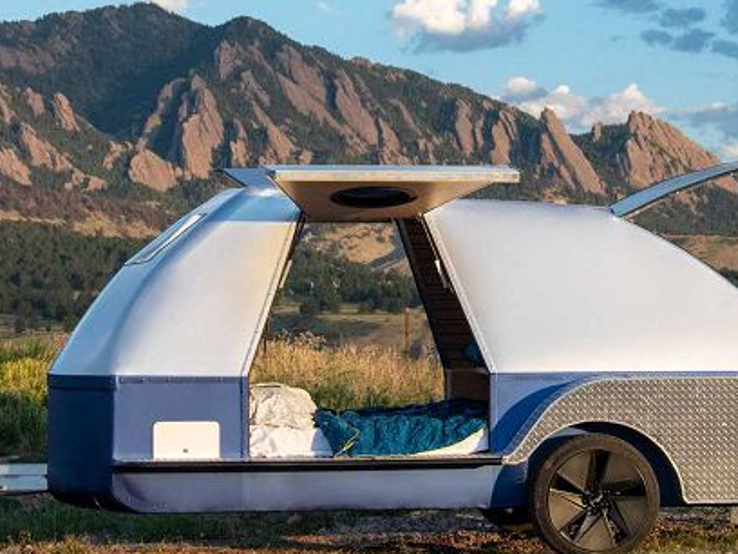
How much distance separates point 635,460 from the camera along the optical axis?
1000cm

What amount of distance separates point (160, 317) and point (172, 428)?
592 mm

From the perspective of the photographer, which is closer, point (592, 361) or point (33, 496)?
point (592, 361)

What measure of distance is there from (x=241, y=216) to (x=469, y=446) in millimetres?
1764

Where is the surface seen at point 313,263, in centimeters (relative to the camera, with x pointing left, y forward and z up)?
(198, 6669, 49)

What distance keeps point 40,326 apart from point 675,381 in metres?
48.4

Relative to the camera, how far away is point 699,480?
33.3 feet

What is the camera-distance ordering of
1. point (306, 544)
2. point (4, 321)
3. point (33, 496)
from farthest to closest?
1. point (4, 321)
2. point (33, 496)
3. point (306, 544)

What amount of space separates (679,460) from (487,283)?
1417mm

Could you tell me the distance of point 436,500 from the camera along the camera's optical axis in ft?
32.3

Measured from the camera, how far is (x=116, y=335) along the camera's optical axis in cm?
970

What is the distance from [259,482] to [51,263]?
65941 millimetres

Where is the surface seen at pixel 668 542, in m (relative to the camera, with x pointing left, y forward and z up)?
(-1.74, 10.81, -1.54)

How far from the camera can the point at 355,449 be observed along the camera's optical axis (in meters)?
10.1

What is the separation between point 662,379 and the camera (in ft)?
33.0

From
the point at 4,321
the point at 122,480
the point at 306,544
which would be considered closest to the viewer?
the point at 122,480

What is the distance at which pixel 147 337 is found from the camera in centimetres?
964

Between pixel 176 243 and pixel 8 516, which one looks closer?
pixel 176 243

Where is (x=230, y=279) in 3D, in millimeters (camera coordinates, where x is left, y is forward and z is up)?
(735, 9885, -14)

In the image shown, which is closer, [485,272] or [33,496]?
[485,272]

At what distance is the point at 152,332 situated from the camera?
380 inches

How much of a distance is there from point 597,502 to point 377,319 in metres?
39.7

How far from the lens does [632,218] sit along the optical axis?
36.2 feet
